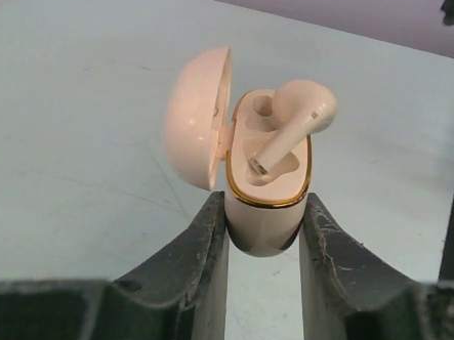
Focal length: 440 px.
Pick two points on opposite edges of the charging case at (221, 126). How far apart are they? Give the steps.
Actual size ≈ 4.9 cm
Endpoints: (179, 75), (299, 223)
Size in pixels = √((299 - 179)² + (223 - 75)²) = 191 px
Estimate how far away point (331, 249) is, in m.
0.096
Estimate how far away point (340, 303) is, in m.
0.063
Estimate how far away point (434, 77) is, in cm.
59.1
